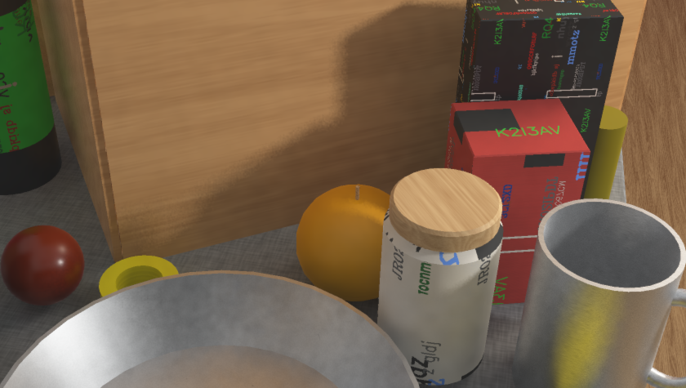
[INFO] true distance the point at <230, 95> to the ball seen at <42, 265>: 16.6 centimeters
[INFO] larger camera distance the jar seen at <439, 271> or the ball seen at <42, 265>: The ball
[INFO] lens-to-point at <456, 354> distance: 56.3 centimeters
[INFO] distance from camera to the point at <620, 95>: 77.8 centimeters
